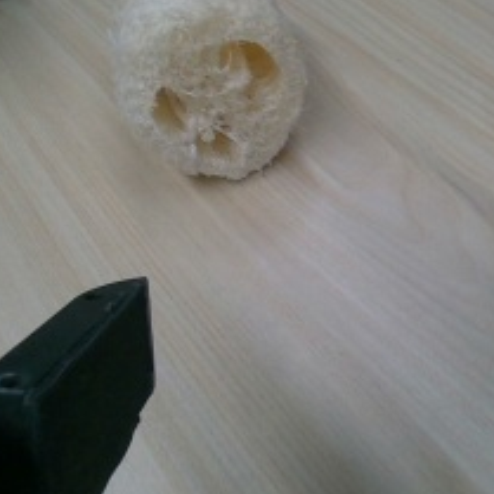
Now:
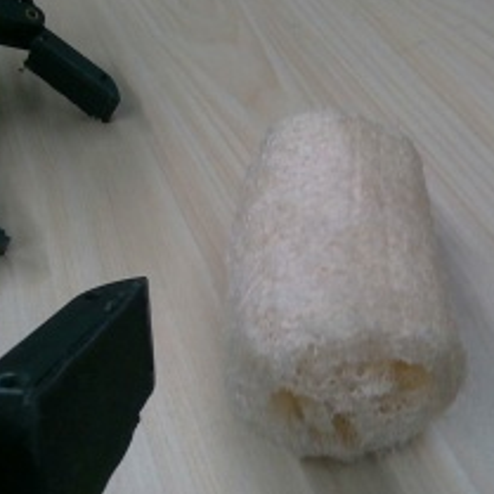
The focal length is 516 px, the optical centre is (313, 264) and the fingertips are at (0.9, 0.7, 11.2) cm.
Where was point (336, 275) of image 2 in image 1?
out of view
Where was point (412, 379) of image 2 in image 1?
[263, 69]
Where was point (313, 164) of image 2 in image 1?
out of view
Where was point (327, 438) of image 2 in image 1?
[212, 149]
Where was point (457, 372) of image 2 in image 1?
[295, 58]
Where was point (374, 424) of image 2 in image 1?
[246, 129]
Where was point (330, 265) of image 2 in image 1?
out of view
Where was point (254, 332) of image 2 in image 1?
[132, 38]
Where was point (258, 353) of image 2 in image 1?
[137, 50]
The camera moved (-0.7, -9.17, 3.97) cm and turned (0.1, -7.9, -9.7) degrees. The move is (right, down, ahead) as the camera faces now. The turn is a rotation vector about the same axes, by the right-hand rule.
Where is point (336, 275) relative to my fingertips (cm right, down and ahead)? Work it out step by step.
Match in image 1: out of view, so can't triangulate
Estimated depth: about 12.2 cm
Right of the camera = (x - centre x) * depth / focal length = (336 - 313) * 12.2 / 516 = 0.5 cm
Down from the camera = (y - centre y) * depth / focal length = (275 - 264) * 12.2 / 516 = 0.3 cm
Offset = (right, down, depth) - fingertips = (0.5, 0.3, 12.2) - (0.9, 0.7, 11.2) = (-0.4, -0.4, 1.0) cm
Between the fingers? maybe
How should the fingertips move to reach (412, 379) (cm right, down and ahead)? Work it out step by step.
Match in image 1: (263, 69)
Lens distortion: small
Corrected for the turn = (263, 69) rotated by (-0.1, 7.9, 9.7) degrees = (367, 70)
Shift in y = 70 - 379 = -309 px
Pixels from centre = 70 - 264 = -194 px
Depth = (focal length * move down - pixels from centre * move ahead) / shift = (516 * (-9.17) - (-194) * 3.97) / (-309) = (-4731.72 - (-770.18)) / (-309) = -3961.54 / (-309) = 12.8 cm
Right of the camera = (x - centre x) * depth / focal length = (412 - 313) * 12.8 / 516 = 2.5 cm
Down from the camera = (y - centre y) * depth / focal length = (379 - 264) * 12.8 / 516 = 2.9 cm
Offset = (right, down, depth) - fingertips = (2.5, 2.9, 12.8) - (0.9, 0.7, 11.2) = (1.6, 2.2, 1.6) cm
Between the fingers? no
